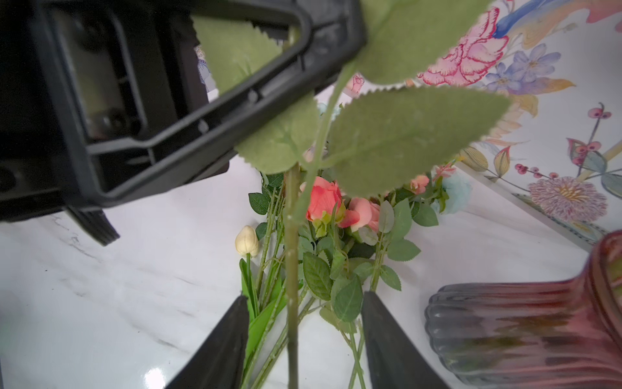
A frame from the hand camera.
gripper tip distance to the white bud (millimetres):
240
